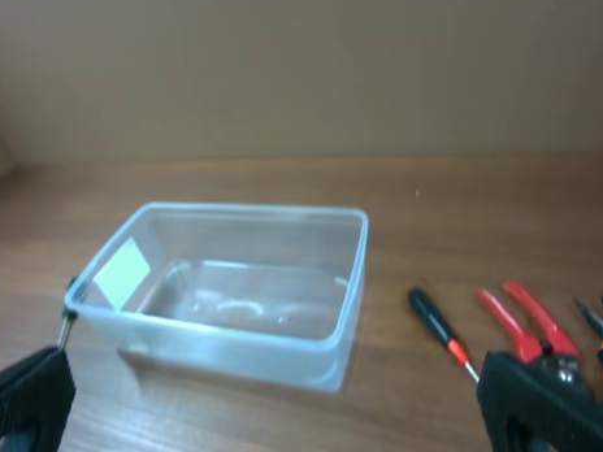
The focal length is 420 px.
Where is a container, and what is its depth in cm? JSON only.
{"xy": [218, 288], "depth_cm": 56.3}
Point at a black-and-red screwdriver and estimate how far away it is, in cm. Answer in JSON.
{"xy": [420, 301], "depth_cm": 45.8}
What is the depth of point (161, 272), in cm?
60.0
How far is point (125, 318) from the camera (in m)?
0.420
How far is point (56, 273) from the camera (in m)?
0.669
